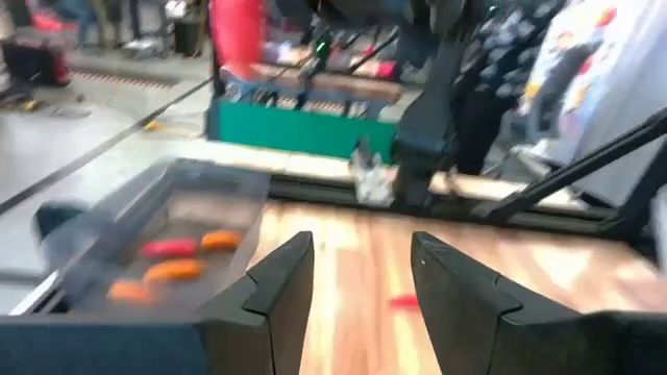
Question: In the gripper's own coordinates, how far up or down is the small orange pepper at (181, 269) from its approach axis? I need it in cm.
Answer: 14 cm down

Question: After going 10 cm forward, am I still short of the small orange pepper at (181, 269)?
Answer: yes

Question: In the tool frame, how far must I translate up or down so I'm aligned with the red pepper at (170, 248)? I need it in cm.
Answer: 14 cm down

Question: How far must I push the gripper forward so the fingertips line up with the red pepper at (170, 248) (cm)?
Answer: 24 cm

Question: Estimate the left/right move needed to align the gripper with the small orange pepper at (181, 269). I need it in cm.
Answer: 17 cm to the left

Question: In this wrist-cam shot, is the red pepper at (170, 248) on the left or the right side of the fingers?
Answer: left

